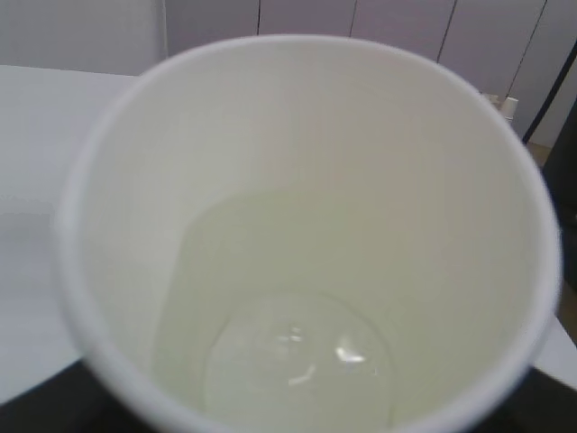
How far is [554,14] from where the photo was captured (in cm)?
197.1

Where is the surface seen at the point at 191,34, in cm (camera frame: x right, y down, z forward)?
(-37.2, -64.1, 171.2)

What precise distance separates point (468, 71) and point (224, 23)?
3.673 feet

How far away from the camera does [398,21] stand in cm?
180.4

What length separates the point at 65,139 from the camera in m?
0.392

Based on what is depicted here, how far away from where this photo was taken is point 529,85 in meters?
2.177

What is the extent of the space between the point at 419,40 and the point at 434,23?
0.271 feet

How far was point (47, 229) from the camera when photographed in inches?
11.58

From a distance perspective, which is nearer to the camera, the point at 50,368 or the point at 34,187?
the point at 50,368

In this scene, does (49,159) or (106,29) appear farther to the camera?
(106,29)

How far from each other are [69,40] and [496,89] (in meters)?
1.847

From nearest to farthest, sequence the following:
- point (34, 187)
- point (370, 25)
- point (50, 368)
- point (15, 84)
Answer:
point (50, 368) → point (34, 187) → point (15, 84) → point (370, 25)

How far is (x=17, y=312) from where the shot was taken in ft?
0.779

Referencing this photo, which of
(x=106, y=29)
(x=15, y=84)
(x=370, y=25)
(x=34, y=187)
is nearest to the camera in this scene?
(x=34, y=187)

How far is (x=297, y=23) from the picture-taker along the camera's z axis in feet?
5.675

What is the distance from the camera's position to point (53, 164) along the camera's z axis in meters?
0.358

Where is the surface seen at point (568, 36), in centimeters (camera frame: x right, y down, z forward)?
(127.5, -75.3, 203.6)

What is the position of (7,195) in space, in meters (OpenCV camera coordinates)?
(-0.200, -0.005, 0.319)

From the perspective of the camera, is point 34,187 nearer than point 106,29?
Yes

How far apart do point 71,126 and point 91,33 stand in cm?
99.9

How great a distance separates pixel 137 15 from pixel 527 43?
167.6 centimetres

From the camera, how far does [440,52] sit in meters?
1.941

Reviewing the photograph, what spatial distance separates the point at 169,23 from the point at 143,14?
9.87 inches
